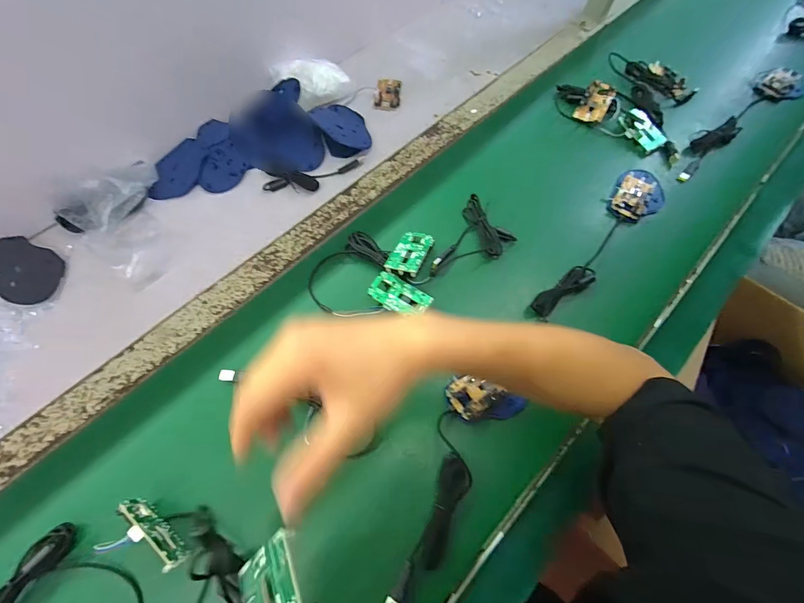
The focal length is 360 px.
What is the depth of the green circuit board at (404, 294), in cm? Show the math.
Endpoints: (376, 276), (428, 307)
Actual span ≈ 7.8 cm
Span in the image = sqrt((428 - 376)^2 + (307 - 276)^2) = 61 px
Distance from the camera = focal length * actual span / span in the image = 360 * 7.8 / 61 = 46.0 cm
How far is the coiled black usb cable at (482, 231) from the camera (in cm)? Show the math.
Endpoints: (430, 277), (489, 221)
Actual span ≈ 11.4 cm
Span in the image = sqrt((489 - 430)^2 + (277 - 221)^2) = 81 px
Distance from the camera = focal length * actual span / span in the image = 360 * 11.4 / 81 = 50.7 cm
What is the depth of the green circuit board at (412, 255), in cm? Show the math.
Endpoints: (422, 233), (398, 274)
Actual span ≈ 6.5 cm
Span in the image = sqrt((422 - 398)^2 + (274 - 233)^2) = 48 px
Distance from the camera = focal length * actual span / span in the image = 360 * 6.5 / 48 = 48.8 cm
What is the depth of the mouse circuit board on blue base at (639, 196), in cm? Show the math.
Endpoints: (607, 200), (665, 200)
Actual span ≈ 8.9 cm
Span in the image = 665 - 607 = 58 px
Distance from the camera = focal length * actual span / span in the image = 360 * 8.9 / 58 = 55.2 cm
